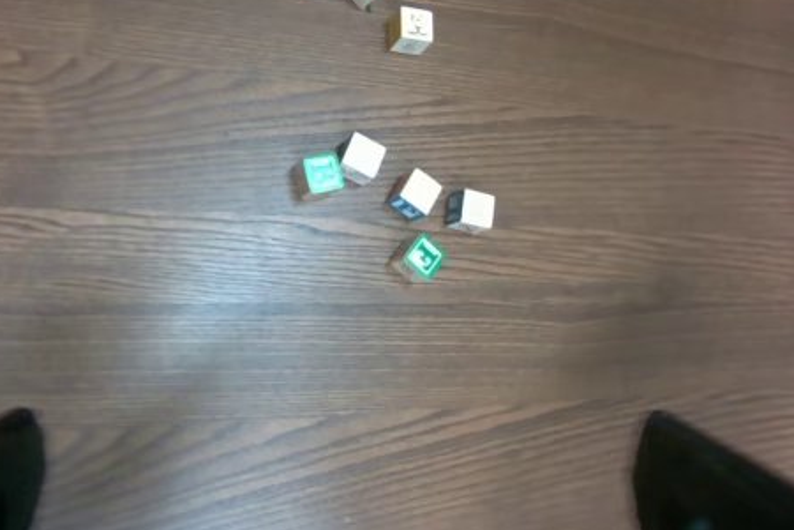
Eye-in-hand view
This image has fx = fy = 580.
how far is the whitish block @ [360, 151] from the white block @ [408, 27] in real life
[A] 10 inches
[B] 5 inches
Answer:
B
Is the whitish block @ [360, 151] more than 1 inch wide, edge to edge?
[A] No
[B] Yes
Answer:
B
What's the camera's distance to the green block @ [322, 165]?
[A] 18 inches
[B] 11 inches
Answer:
A
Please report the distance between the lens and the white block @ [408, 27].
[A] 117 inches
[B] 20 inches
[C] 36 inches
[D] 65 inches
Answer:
B
